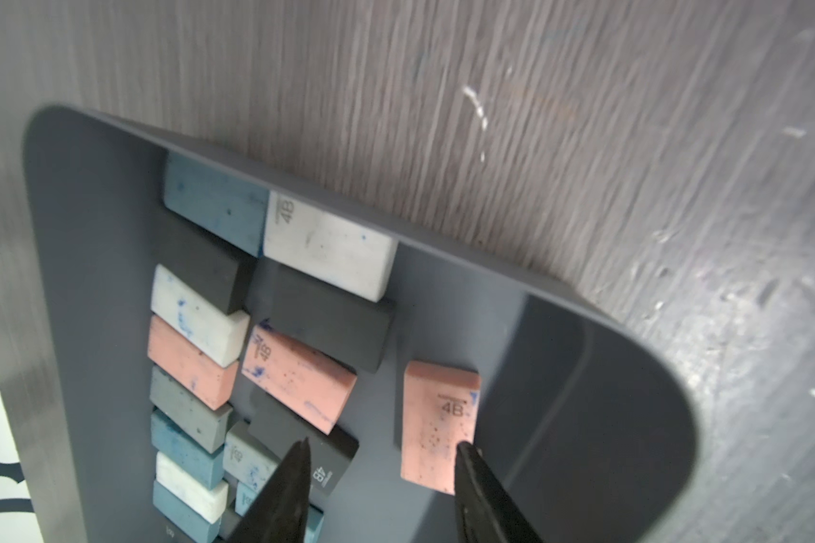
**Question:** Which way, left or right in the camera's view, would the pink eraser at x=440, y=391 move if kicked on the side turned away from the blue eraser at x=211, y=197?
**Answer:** left

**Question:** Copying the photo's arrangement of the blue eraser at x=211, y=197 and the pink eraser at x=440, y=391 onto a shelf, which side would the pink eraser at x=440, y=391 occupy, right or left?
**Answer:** right

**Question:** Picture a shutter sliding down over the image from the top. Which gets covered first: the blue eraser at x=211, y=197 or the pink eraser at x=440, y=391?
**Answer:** the blue eraser

